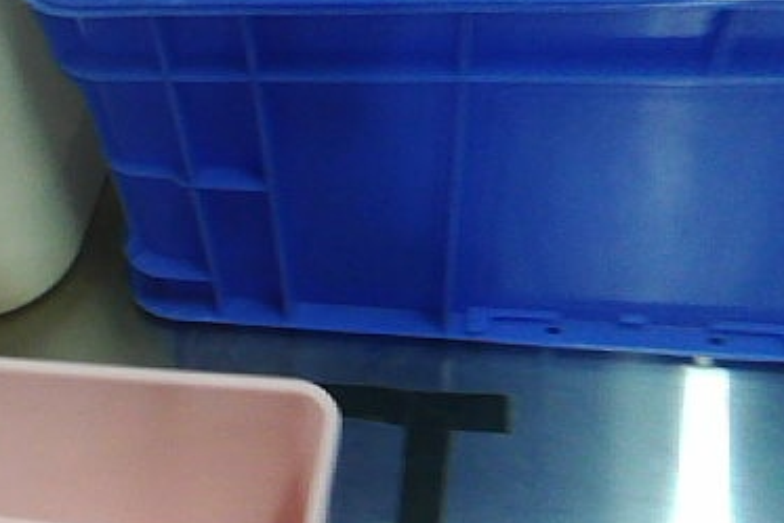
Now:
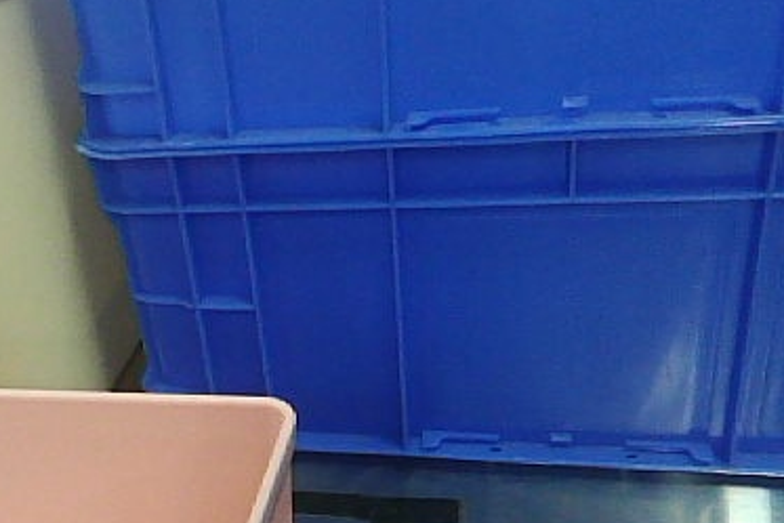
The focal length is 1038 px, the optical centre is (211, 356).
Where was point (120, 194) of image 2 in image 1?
[83, 51]
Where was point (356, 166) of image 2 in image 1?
[414, 28]
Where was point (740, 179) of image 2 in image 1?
out of view
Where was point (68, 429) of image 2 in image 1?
[51, 403]
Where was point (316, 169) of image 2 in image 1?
[358, 29]
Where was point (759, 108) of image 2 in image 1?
out of view
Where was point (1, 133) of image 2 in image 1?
out of view
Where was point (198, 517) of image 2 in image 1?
[216, 483]
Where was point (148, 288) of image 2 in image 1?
[127, 155]
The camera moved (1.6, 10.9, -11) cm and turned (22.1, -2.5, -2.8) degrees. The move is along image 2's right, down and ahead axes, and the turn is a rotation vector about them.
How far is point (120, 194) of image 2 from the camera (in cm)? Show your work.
Match in image 1: (83, 51)
Lens distortion: small
With the camera's turn undone = (83, 51) rotated by (-22.1, 2.5, 2.8) degrees = (138, 456)
Shift in y = 456 − 194 = 262 px
Pixels from centre = 456 − 356 = 100 px
Depth = (focal length × move down − pixels from centre × move ahead) / shift = (1038 × 10.9 − 100 × (-11)) / 262 = (11314.2 − (-1100)) / 262 = 12414.2 / 262 = 47.4 cm
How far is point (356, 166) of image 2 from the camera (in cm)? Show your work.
Match in image 1: (414, 28)
Lens distortion: small
With the camera's turn undone = (414, 28) rotated by (-22.1, 2.5, 2.8) degrees = (458, 449)
Shift in y = 449 − 166 = 283 px
Pixels from centre = 449 − 356 = 93 px
Depth = (focal length × move down − pixels from centre × move ahead) / shift = (1038 × 10.9 − 93 × (-11)) / 283 = (11314.2 − (-1023)) / 283 = 12337.2 / 283 = 43.6 cm
